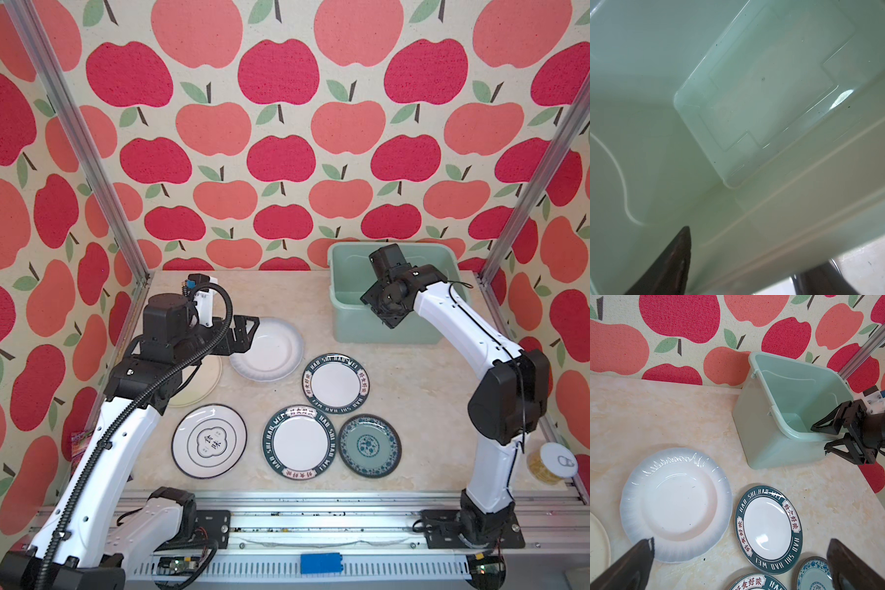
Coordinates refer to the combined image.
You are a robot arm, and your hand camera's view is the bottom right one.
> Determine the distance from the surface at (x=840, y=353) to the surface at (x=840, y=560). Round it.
~84 cm
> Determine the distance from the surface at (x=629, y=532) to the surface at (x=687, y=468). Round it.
~16 cm
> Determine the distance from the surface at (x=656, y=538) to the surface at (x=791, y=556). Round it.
~29 cm
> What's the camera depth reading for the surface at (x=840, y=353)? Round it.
Estimated at 73 cm.
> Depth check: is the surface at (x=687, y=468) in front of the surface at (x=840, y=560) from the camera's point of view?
No
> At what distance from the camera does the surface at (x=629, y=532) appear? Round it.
Somewhere near 30 cm.
